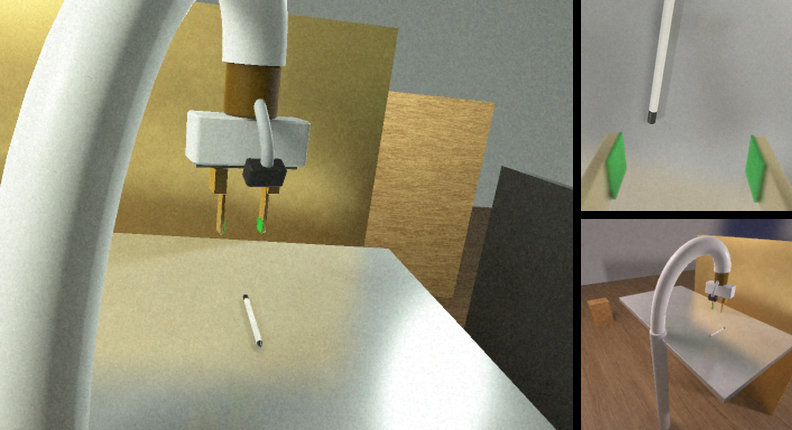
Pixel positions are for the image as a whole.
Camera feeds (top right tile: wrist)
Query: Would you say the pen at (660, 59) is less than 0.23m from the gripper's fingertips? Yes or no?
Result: yes
